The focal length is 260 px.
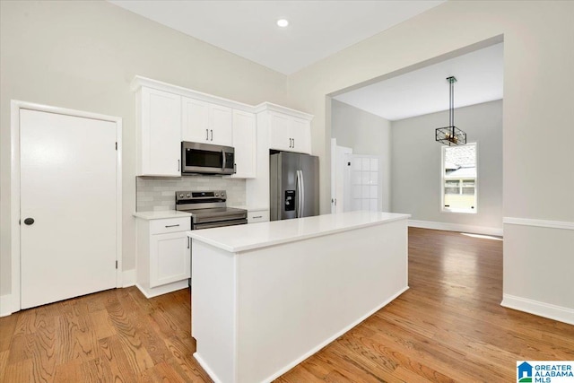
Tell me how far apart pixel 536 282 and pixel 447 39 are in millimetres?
2673

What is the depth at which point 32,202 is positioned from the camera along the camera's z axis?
2646 mm

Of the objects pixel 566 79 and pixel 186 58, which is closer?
pixel 566 79

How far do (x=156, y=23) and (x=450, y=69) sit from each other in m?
4.68

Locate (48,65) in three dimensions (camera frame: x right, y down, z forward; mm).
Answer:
(-2473, -1313, 2723)

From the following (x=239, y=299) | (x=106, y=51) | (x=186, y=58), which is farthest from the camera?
(x=186, y=58)

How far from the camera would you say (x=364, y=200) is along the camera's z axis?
22.6 ft

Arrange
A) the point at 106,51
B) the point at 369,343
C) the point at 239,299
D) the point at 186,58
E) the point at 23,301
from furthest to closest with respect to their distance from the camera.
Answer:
1. the point at 186,58
2. the point at 106,51
3. the point at 23,301
4. the point at 369,343
5. the point at 239,299

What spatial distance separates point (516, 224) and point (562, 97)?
1211mm

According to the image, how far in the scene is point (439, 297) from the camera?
288 centimetres

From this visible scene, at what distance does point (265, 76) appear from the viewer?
4684mm

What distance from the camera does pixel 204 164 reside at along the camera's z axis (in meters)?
3.51

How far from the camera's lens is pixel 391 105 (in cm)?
657

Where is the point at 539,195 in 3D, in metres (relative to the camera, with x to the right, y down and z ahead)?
(2.38, 0.03, 2.47)

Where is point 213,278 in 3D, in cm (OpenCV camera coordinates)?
(-47, 55, 167)

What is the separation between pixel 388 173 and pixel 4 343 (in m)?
8.18

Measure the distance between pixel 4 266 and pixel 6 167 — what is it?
96 centimetres

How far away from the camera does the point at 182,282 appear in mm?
3182

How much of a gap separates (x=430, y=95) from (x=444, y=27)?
3.18 metres

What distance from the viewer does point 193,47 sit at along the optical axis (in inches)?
149

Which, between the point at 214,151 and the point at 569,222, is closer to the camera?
the point at 569,222

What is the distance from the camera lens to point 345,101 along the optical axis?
6270 mm
